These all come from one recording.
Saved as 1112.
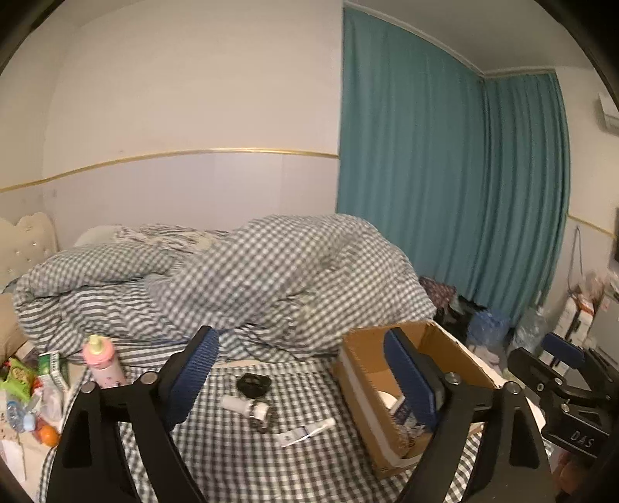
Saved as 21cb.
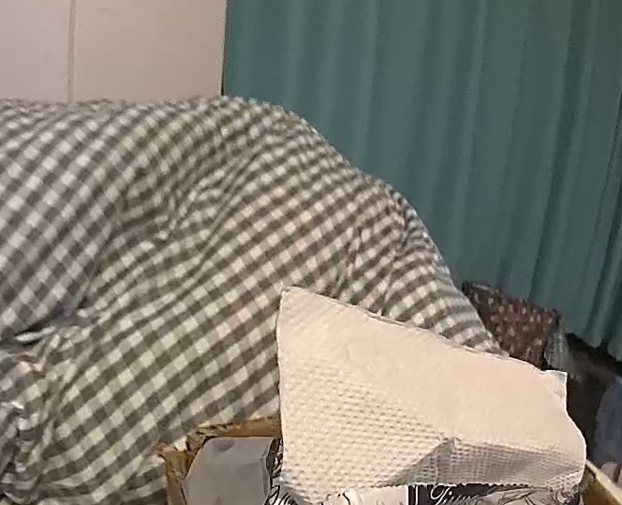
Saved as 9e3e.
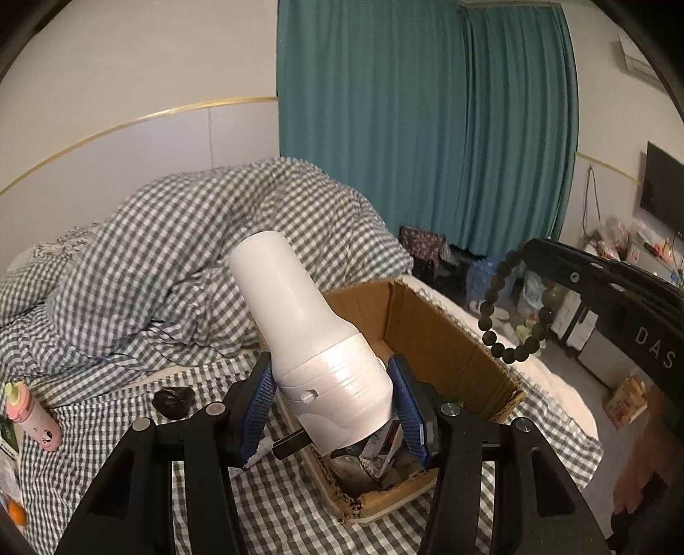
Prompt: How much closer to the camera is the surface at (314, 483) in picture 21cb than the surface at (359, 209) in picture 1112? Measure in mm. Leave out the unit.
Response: 1417

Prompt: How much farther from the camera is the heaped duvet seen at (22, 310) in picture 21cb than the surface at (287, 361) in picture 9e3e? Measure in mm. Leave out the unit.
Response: 289

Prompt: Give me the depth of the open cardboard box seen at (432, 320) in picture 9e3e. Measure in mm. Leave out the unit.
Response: 349

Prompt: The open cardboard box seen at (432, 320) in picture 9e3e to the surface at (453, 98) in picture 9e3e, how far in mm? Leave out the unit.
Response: 2041

